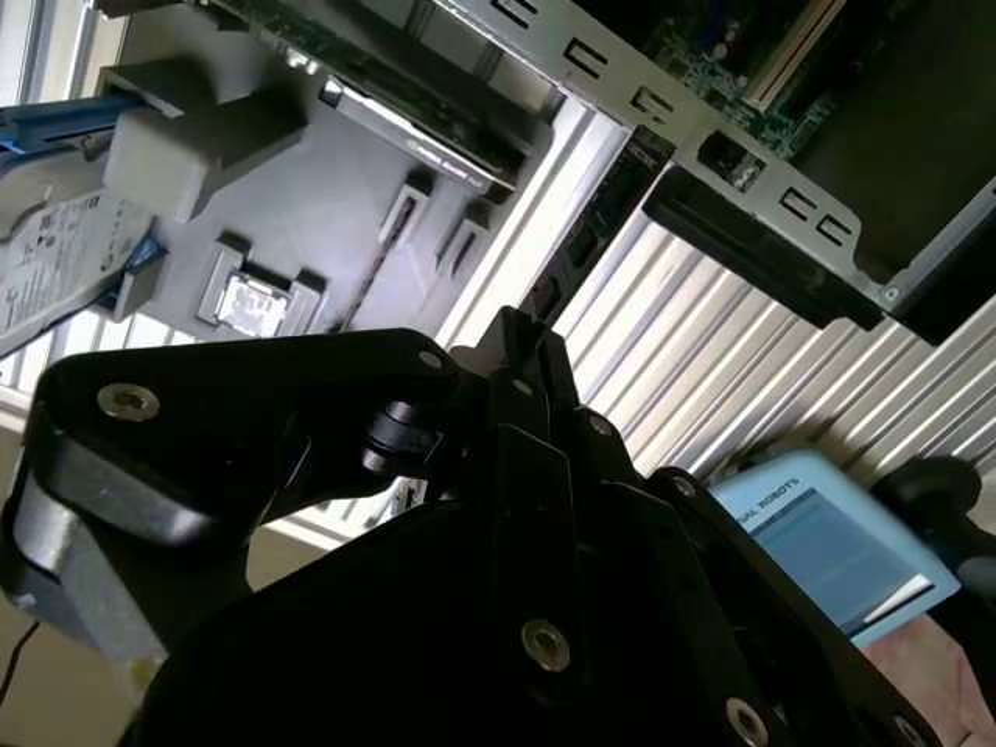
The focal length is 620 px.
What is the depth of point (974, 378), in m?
0.412
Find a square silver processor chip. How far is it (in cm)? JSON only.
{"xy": [254, 307], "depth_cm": 35.8}
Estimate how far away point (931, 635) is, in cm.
80.2
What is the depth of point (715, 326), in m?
0.387
